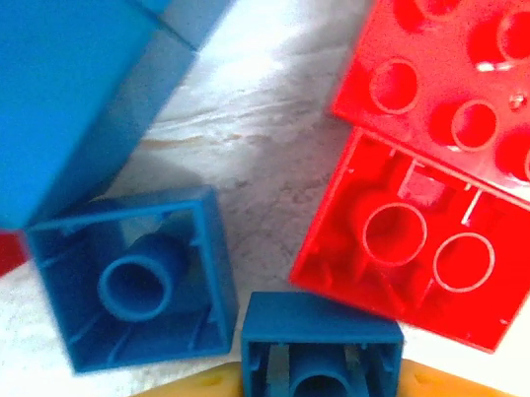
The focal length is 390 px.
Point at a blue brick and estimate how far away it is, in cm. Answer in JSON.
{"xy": [322, 359], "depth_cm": 7.9}
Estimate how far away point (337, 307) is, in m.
0.086
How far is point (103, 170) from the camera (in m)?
0.077
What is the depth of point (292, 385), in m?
0.076
